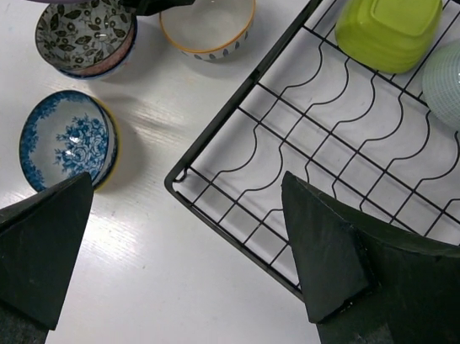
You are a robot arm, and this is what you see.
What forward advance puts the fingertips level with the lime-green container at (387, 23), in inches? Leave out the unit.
9.0
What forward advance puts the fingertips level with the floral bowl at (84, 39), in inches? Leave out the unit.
11.3
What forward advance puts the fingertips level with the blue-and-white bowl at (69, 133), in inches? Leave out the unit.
7.2
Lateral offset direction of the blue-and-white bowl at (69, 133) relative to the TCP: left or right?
left
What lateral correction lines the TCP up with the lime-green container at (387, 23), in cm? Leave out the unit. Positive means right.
+20.0
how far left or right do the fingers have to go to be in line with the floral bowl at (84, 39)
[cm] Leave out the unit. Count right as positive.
-14.0
